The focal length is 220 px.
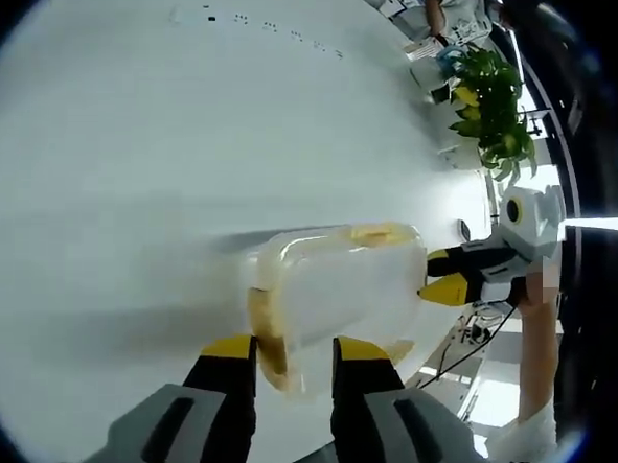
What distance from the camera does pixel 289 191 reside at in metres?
0.194

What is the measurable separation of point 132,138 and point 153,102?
1.41 inches

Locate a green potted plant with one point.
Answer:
(493, 106)

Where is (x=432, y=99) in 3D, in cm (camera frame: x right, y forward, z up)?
(35.9, 47.8, 37.6)

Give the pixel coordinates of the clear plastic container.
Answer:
(341, 284)

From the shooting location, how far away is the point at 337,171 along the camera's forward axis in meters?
0.231

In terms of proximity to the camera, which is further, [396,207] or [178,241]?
[396,207]

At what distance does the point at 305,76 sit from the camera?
0.713ft

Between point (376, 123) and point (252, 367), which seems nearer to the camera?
point (252, 367)

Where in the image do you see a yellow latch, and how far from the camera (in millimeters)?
[275, 357], 100 millimeters

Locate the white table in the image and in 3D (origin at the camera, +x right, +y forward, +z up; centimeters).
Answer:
[174, 133], at (-10.3, 13.5, 7.7)

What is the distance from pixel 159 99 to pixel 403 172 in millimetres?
331

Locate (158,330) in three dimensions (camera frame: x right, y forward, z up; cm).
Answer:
(-10.7, 12.0, -7.2)

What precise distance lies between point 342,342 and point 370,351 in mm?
16

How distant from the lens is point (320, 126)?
0.728ft

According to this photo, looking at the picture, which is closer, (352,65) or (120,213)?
(120,213)

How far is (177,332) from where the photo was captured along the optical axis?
0.129 meters

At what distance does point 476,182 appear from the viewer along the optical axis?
0.764m

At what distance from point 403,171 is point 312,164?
0.601 feet

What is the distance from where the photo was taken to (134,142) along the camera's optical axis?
11.6cm

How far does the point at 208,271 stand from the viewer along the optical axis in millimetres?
149
